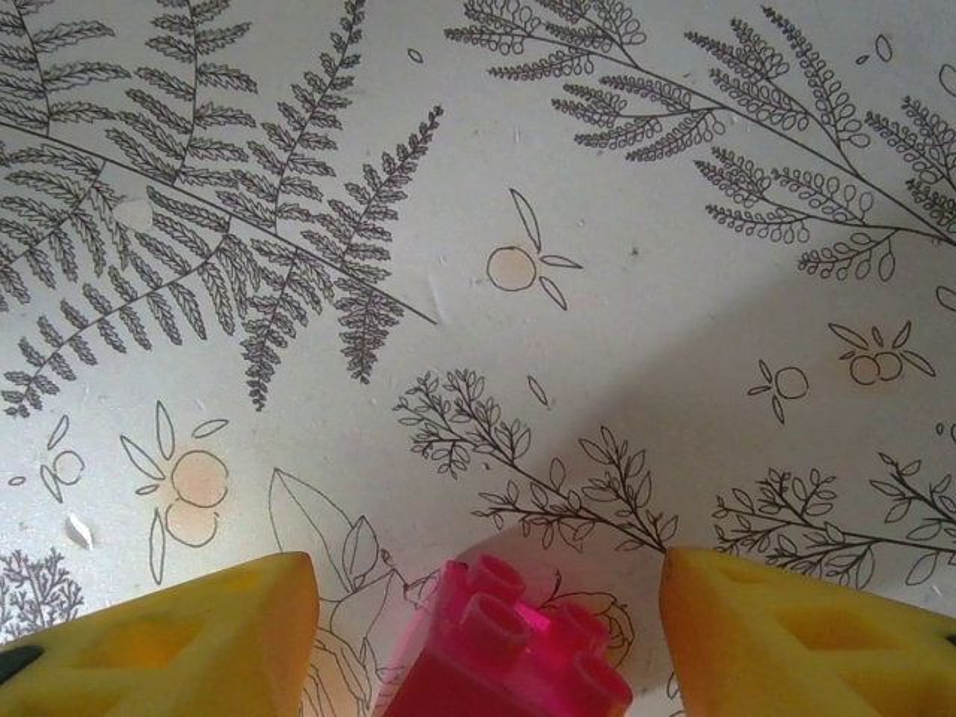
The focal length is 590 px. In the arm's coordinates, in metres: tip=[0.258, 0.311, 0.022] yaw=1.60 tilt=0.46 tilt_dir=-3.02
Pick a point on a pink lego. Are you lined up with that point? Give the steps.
Pink lego: at (502, 657)
Spot straight below the gripper: (489, 580)
Offset right in the image ≈ 0.002 m
Offset up in the image ≈ -0.002 m
Image right, in the arm's axes = (cos(yaw), sin(yaw)) = (cos(1.60), sin(1.60)) = (-0.029, 1.000)
Image up, in the arm's axes = (-sin(yaw), cos(yaw)) = (-1.000, -0.029)
Move = offset right · image right + offset up · image up = 0.002 · (-0.029, 1.000) + (-0.002) · (-1.000, -0.029) = (0.002, 0.002) m
Target = tip + move = (0.258, 0.311) + (0.002, 0.002) = (0.260, 0.313) m
Length of the move = √(0.002² + 0.002²) = 0.003 m
Lined up (within 0.02 m)? 0.003 < 0.02, so yes
